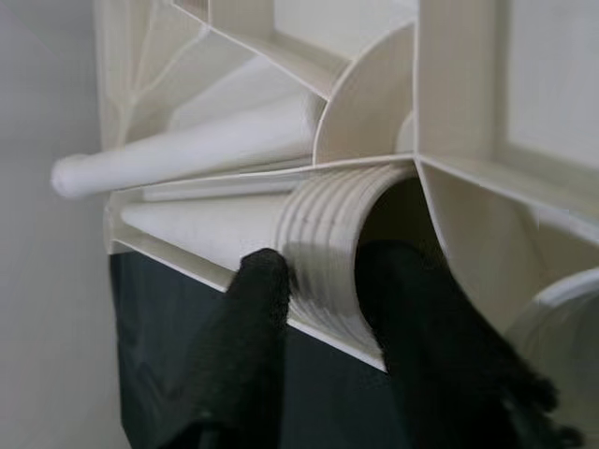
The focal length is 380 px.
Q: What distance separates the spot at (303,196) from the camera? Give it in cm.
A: 9.9 cm
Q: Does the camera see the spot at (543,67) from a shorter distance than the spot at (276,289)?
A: No
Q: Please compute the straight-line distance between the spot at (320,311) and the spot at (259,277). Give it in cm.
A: 2.3 cm
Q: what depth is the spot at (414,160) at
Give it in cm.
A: 9.0 cm
